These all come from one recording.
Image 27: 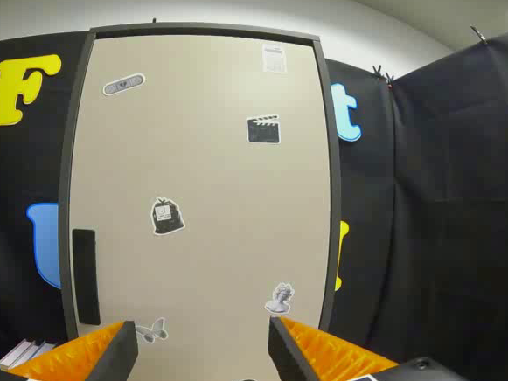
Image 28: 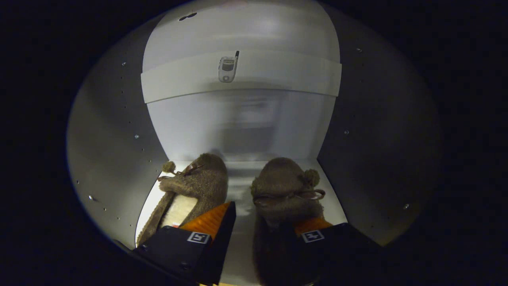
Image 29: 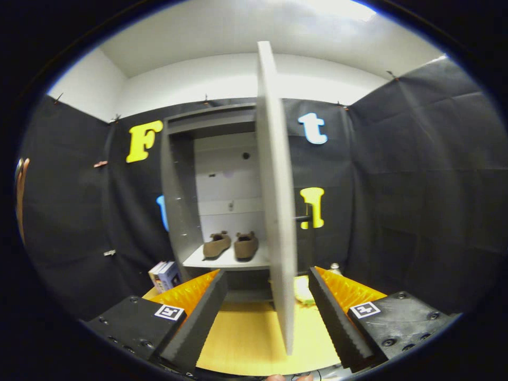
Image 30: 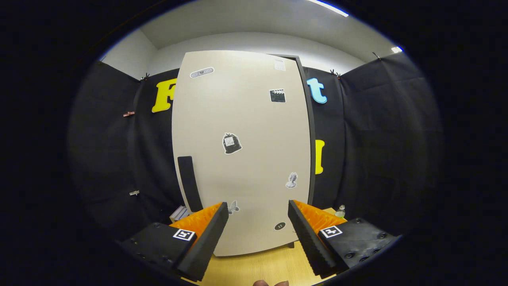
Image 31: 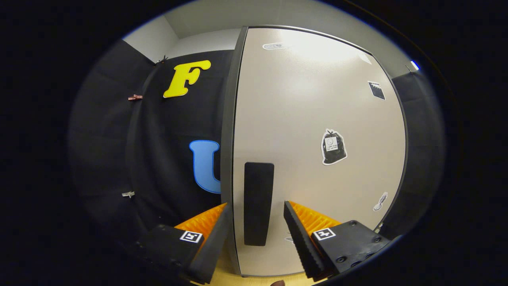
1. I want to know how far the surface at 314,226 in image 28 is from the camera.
3 inches.
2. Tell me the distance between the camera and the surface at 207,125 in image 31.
Close to 24 inches.
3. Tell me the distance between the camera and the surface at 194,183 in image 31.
It's 23 inches away.
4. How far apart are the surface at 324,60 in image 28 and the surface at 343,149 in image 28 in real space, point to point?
Close to 6 inches.
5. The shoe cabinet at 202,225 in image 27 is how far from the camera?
Roughly 14 inches.
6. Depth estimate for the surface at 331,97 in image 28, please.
That's 7 inches.
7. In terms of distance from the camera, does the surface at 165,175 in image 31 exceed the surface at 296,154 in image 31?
Yes
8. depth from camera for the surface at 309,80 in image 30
33 inches.
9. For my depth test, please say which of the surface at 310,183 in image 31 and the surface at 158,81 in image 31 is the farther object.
The surface at 158,81 in image 31 is deeper.
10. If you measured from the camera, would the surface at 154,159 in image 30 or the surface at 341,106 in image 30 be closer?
Should be the surface at 154,159 in image 30.
